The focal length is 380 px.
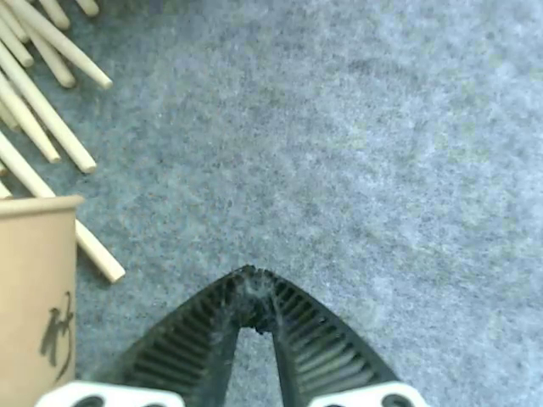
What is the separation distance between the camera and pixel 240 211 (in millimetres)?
140

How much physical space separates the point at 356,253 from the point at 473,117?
0.069 m

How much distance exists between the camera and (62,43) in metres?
0.140

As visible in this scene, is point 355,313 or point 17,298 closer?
point 17,298

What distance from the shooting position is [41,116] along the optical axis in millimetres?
140

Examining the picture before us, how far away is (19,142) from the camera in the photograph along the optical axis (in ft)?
0.466

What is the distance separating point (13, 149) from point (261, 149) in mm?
89

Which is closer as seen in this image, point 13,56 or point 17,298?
point 17,298

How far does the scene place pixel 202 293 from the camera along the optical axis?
0.330 feet

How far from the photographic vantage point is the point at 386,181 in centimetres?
14.2

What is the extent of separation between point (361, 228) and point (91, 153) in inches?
4.06

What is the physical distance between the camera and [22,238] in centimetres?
8.4

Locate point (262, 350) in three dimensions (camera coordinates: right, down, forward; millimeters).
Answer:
(-6, 50, 131)

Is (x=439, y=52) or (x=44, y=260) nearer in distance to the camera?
(x=44, y=260)

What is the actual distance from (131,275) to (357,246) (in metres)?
0.081

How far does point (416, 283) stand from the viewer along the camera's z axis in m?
0.136

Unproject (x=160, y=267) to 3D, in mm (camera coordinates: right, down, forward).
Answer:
(-43, 23, 136)

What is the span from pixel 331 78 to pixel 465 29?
5.8 centimetres

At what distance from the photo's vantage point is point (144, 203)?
140mm

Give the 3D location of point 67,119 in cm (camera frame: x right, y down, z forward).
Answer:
(-8.0, -3.2, 14.5)

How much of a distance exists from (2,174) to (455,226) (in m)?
0.165
